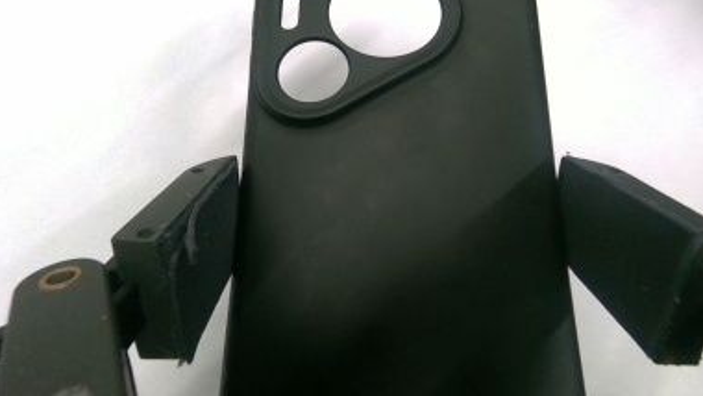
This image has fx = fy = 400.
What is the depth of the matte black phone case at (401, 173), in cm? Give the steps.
Real size ≈ 7.4 cm
Opposite edges: (243, 173), (554, 173)
Size in the image = 554 − 243 = 311 px
Depth = focal length × real size / size in the image = 400 × 7.4 / 311 = 9.5 cm
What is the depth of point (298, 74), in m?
0.165
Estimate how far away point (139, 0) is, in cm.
16.8
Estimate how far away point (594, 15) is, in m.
0.196
